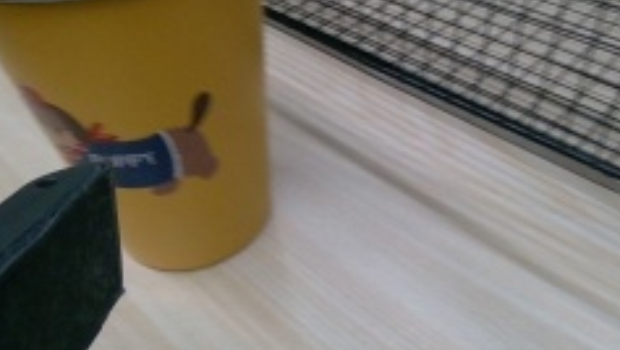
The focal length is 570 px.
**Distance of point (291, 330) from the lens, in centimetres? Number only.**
18.2

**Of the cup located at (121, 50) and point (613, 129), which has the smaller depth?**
cup located at (121, 50)

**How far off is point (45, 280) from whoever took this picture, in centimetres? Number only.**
7.1

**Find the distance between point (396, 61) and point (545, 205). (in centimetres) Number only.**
10.5

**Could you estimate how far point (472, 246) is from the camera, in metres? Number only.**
0.199

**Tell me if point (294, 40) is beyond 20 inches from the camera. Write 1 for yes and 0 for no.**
0

